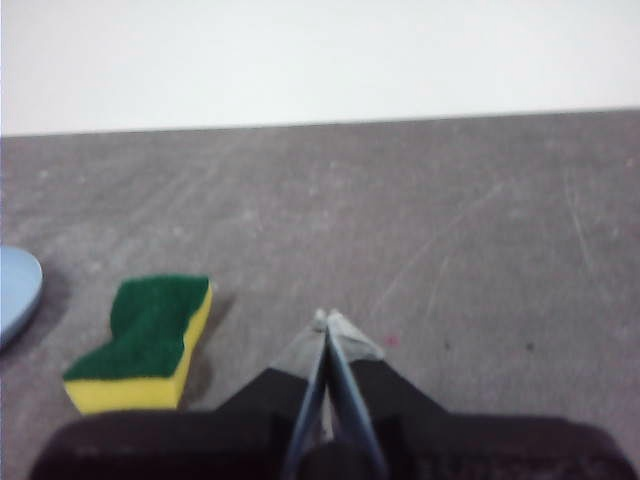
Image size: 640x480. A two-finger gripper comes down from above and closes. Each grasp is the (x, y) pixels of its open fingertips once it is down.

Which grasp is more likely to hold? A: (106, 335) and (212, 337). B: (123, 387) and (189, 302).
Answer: A

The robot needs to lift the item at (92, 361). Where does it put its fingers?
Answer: [[101, 343], [219, 337]]

